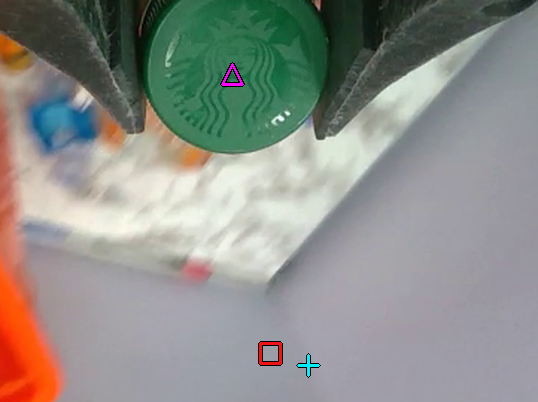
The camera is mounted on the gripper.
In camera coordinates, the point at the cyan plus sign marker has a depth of 40.1 inches.
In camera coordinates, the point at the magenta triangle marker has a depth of 4.9 inches.
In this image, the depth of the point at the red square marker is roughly 38.7 inches.
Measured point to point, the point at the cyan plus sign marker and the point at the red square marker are 3.1 inches apart.
